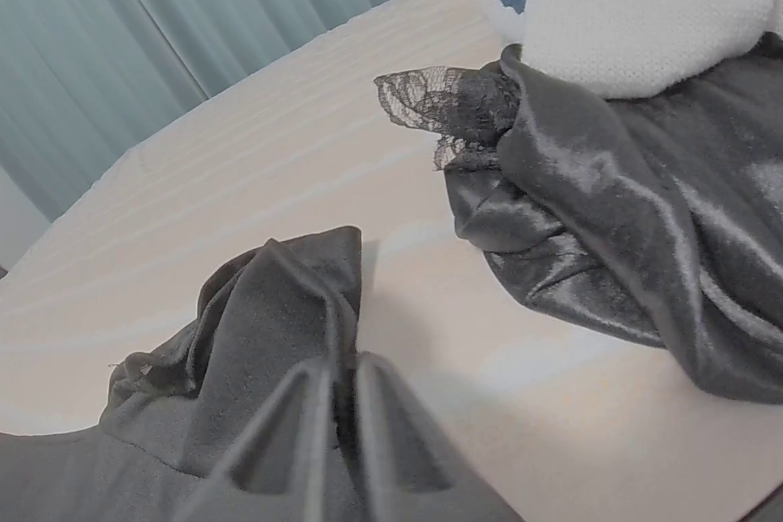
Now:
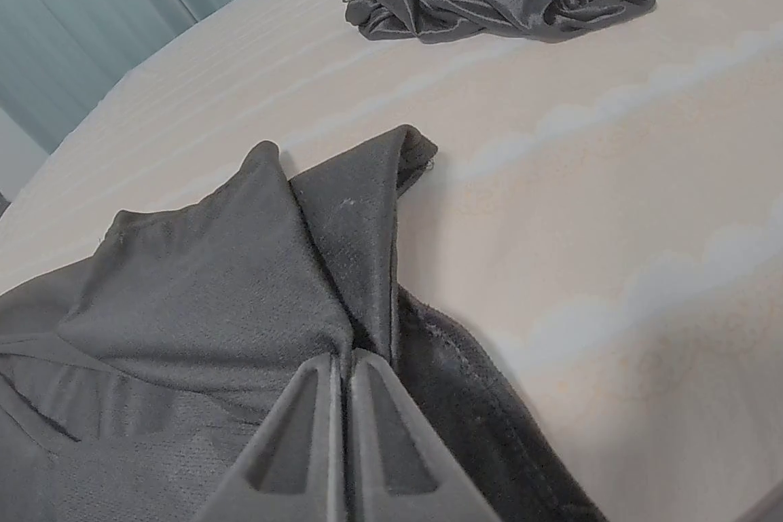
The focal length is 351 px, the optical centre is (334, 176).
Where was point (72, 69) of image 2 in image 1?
[73, 135]
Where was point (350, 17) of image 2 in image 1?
[472, 238]
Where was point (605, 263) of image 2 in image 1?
out of view
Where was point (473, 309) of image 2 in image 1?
out of view
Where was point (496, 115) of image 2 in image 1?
out of view
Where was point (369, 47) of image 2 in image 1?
[534, 348]
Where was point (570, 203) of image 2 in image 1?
out of view
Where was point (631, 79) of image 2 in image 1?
out of view
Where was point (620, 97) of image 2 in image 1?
out of view
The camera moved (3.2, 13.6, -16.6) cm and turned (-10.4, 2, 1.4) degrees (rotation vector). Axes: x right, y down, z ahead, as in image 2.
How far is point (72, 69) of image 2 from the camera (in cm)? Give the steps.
Match in image 1: (73, 135)
Lens distortion: too large to triangulate
Estimated depth: about 164.8 cm
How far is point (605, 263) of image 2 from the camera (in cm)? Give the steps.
Match in image 1: out of view, so can't triangulate
Estimated depth: about 8.8 cm
